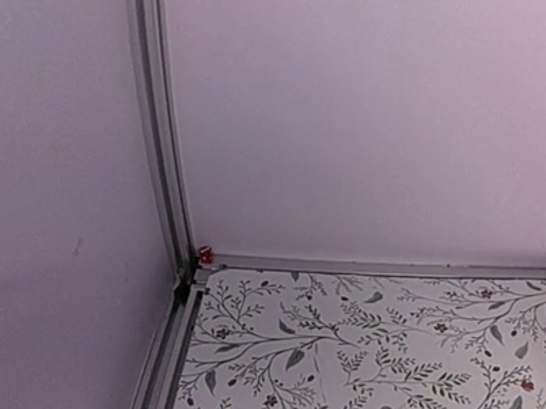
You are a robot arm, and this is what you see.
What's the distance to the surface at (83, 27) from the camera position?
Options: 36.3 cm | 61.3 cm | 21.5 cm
36.3 cm
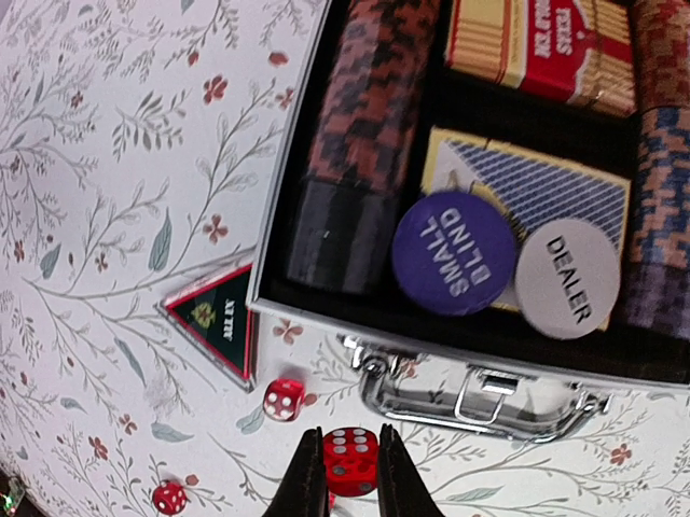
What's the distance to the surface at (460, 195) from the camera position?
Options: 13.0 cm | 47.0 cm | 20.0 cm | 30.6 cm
13.0 cm
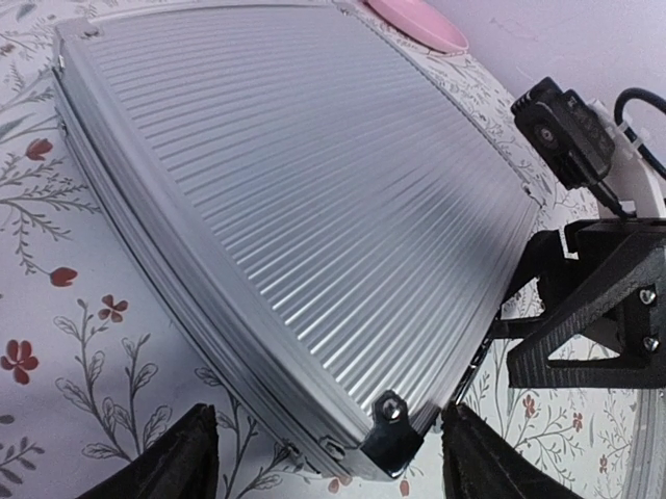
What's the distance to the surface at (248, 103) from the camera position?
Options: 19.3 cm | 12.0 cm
12.0 cm
